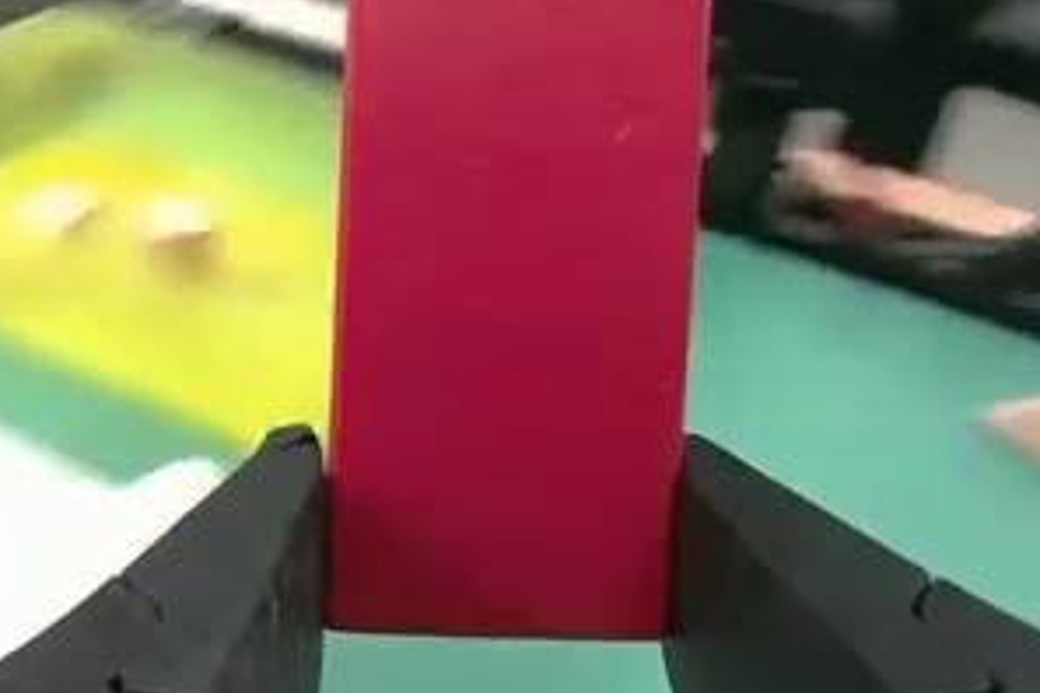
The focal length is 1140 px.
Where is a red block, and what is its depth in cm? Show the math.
Location: (530, 26)
Edge pixels: (340, 270), (689, 288)
Size in the image = sqrt((689 - 340)^2 + (288 - 270)^2) = 349 px
Physical size: about 2.9 cm
Distance from the camera = focal length * physical size / size in the image = 1140 * 2.9 / 349 = 9.5 cm
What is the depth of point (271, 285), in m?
0.52
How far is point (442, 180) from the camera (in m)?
0.10
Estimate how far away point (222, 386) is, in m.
0.41
